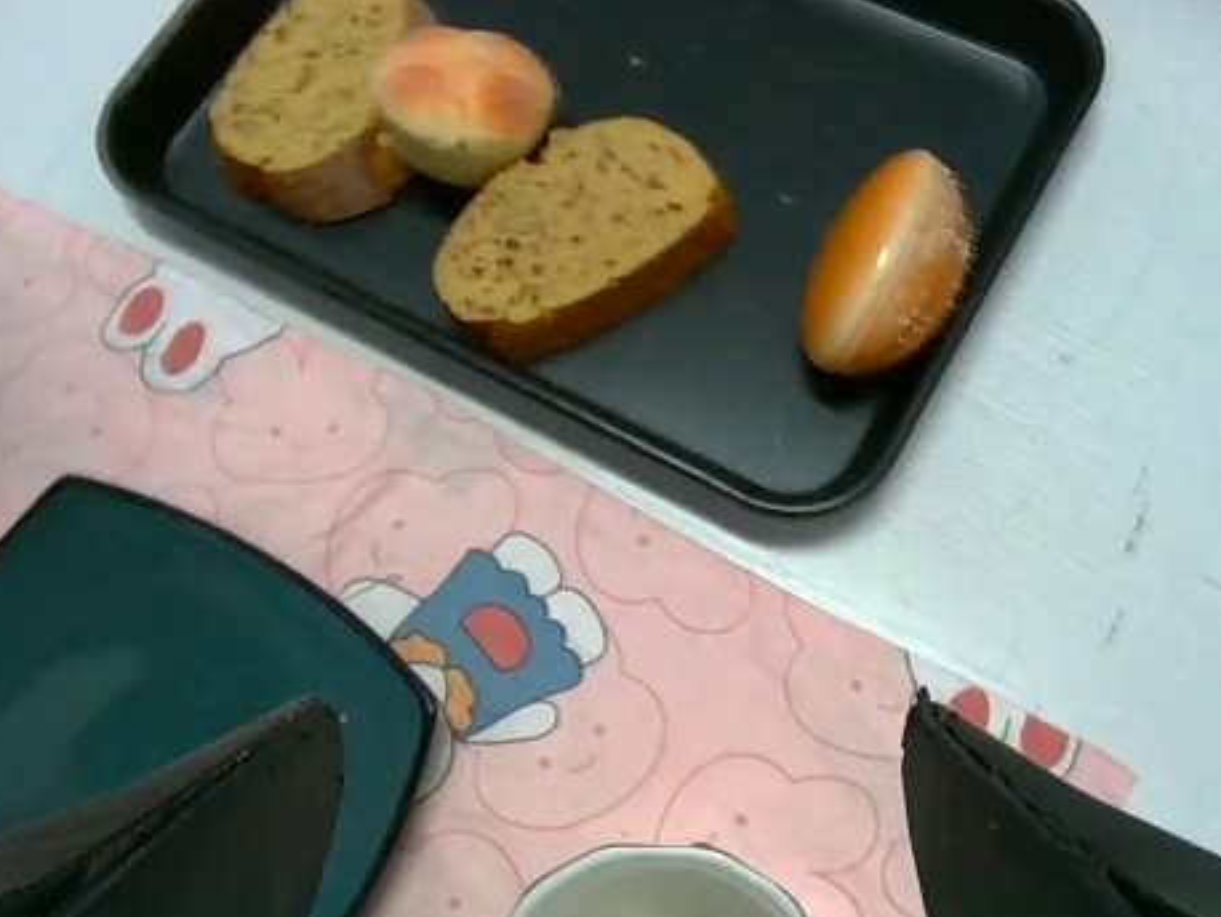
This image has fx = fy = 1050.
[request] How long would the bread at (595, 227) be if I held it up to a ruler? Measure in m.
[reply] around 0.106 m
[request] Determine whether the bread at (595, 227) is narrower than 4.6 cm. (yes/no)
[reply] no
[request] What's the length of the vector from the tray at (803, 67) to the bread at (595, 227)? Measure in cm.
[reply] around 11.7 cm
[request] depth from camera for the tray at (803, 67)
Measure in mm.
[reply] around 412 mm
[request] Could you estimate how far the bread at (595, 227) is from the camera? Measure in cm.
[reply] around 37.5 cm
